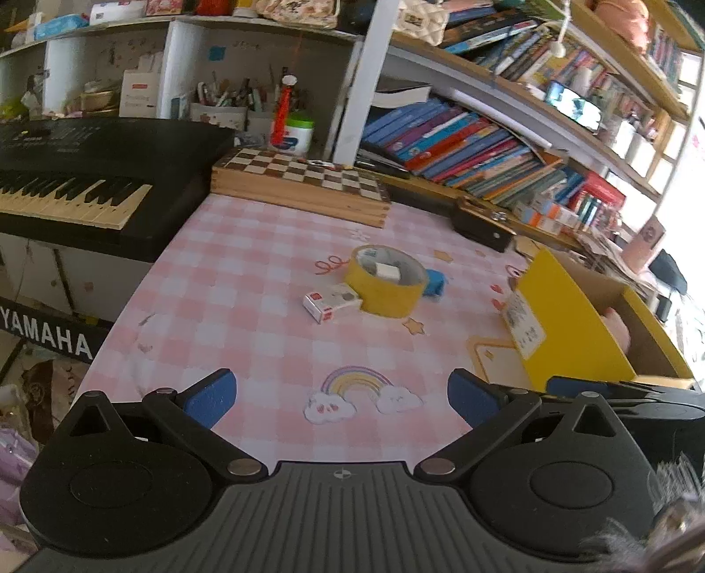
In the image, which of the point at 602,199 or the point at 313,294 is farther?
the point at 602,199

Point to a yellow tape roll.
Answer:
(387, 280)

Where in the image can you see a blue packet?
(434, 283)

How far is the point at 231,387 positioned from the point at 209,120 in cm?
71.5

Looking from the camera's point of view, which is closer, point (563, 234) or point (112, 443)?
point (112, 443)

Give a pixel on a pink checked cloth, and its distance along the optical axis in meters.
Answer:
(247, 287), 0.333 meters

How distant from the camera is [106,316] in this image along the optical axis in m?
0.913

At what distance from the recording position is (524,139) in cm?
62.5

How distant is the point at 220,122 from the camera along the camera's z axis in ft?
2.128

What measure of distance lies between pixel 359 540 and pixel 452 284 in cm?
43.7

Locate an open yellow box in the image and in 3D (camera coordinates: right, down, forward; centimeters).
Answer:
[569,322], at (24.3, 3.1, 28.9)

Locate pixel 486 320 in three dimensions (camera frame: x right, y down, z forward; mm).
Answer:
(191, 35, 401)

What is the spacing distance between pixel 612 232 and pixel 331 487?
104.3 cm

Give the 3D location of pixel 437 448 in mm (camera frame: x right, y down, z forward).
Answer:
(80, 127, 241)

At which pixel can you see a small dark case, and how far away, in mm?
[483, 225], 578 mm

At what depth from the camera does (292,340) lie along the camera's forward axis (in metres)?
0.294

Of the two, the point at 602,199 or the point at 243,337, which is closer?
the point at 243,337

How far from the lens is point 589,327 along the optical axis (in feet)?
0.845

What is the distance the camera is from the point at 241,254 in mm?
373

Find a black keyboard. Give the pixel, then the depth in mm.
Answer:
(75,185), 371 mm

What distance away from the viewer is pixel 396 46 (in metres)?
0.522

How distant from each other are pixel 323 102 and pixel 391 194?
1.059 feet

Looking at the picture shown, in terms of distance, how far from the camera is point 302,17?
0.408 metres
